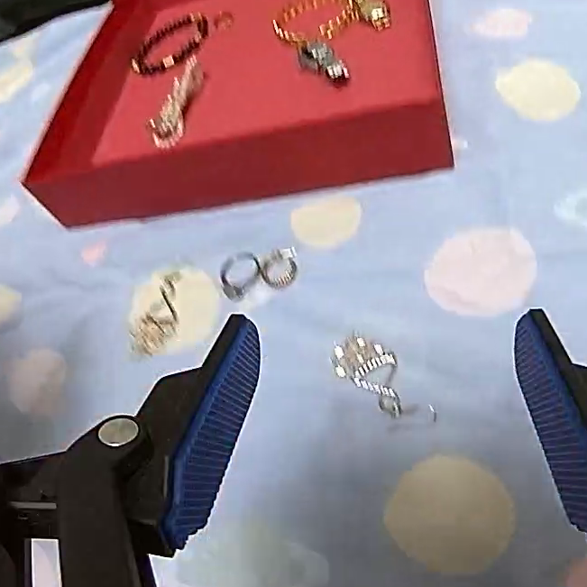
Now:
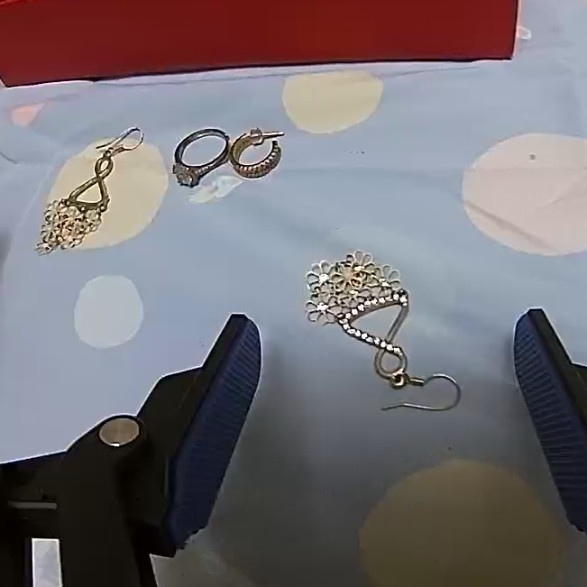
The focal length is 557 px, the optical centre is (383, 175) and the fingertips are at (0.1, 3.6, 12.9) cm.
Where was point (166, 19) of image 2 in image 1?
[191, 171]
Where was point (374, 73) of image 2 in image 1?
[353, 196]
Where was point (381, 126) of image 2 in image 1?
[365, 238]
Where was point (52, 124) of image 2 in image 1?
[117, 261]
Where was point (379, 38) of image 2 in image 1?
[352, 167]
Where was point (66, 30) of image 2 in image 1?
[112, 184]
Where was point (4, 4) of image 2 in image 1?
[66, 173]
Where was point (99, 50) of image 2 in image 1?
[141, 197]
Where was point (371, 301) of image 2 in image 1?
[372, 364]
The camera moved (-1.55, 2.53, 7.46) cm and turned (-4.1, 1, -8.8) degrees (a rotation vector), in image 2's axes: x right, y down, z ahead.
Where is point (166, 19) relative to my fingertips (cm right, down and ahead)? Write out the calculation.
In image 1: (191, 171)
Lens distortion: too large to triangulate
Depth ≈ 19.1 cm
Right of the camera ≈ -8.1 cm
Down from the camera ≈ -5.9 cm
Offset = (right, down, depth) − fingertips = (-8.1, -5.9, 19.1) − (0.1, 3.6, 12.9) = (-8.2, -9.5, 6.2) cm
Would the fingertips close on that exact spot? no
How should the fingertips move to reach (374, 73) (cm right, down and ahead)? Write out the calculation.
In image 1: (353, 196)
Lens distortion: small
Corrected for the turn = (353, 196) rotated by (4.1, -1, 8.8) degrees = (343, 151)
Disparity in y = 151 − 73 = 78 px
Pixels from centre = 151 − 175 = -24 px
Depth = (focal length × move down − pixels from centre × move ahead) / disparity = (557 × 2.53 − (-24) × 7.46) / 78 = (1409.21 − (-179.04)) / 78 = 1588.25 / 78 = 20.4 cm
Right of the camera = (x − centre x) × depth / focal length = (374 − 383) × 20.4 / 557 = -0.3 cm
Down from the camera = (y − centre y) × depth / focal length = (73 − 175) × 20.4 / 557 = -3.7 cm
Offset = (right, down, depth) − fingertips = (-0.3, -3.7, 20.4) − (0.1, 3.6, 12.9) = (-0.4, -7.3, 7.5) cm
Would the fingertips close on that exact spot? no
